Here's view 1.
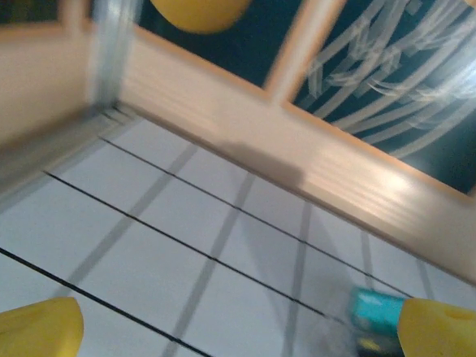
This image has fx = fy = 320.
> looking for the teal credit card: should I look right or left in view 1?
Right.
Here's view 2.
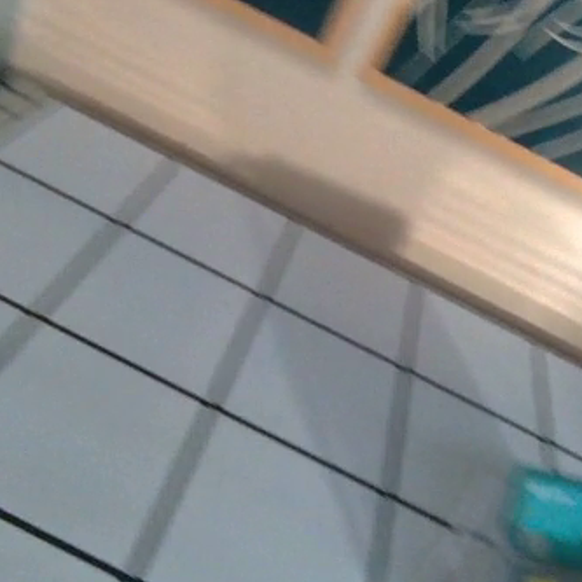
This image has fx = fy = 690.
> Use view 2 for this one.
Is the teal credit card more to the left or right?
Right.
